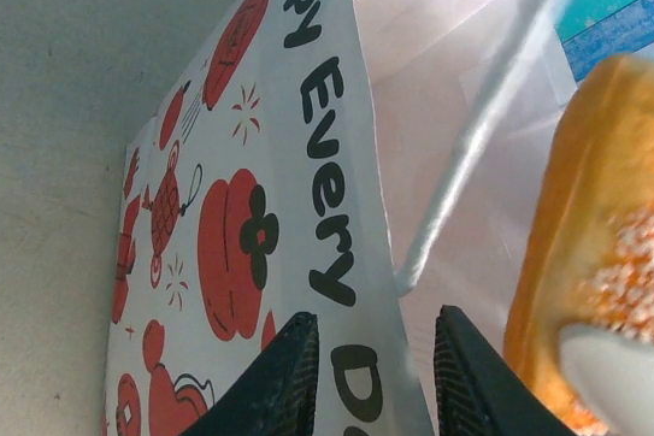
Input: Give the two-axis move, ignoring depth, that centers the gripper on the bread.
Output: right by 2.3 inches, up by 0.4 inches
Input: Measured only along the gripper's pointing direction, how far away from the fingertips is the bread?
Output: 0.5 inches
